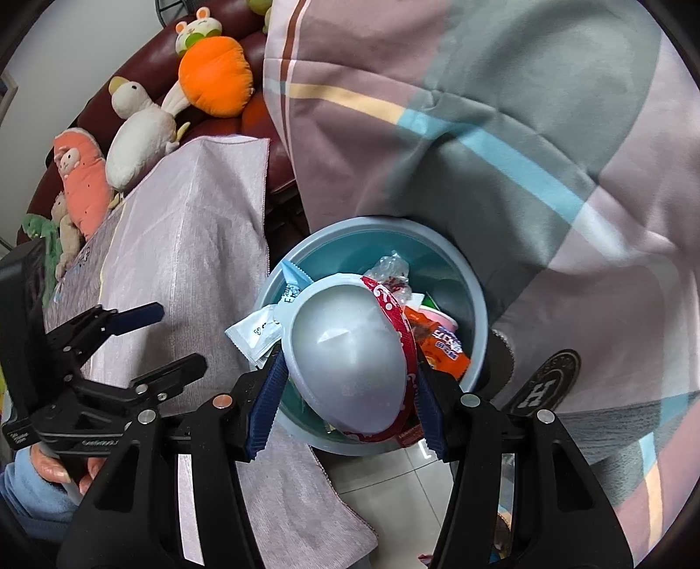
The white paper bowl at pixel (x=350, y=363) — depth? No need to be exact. I'd say 11 centimeters.
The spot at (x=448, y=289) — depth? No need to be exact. I'd say 25 centimeters.
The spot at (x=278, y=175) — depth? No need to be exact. I'd say 47 centimeters.
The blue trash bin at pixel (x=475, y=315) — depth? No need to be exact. I'd say 20 centimeters.
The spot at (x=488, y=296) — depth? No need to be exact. I'd say 20 centimeters.
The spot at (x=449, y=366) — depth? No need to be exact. I'd say 19 centimeters.
